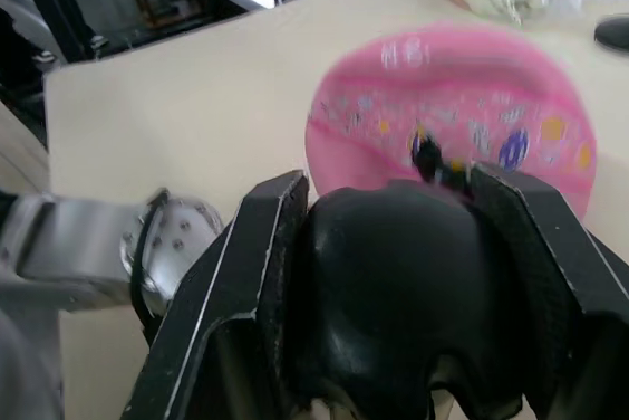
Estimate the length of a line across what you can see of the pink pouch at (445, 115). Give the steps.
Physical span: about 16.8 cm
Opposite edges: (312, 104), (590, 127)
Span in the image = sqrt((590 - 312)^2 + (127 - 104)^2) = 279 px
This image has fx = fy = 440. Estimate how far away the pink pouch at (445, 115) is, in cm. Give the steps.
Distance = focal length * physical span / span in the image = 440 * 16.8 / 279 = 26.5 cm
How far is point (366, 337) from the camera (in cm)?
6.0
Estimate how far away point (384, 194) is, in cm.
7.8
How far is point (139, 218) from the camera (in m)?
0.245
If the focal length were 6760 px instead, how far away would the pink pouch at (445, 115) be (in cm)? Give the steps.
Distance = focal length * physical span / span in the image = 6760 * 16.8 / 279 = 407.1 cm
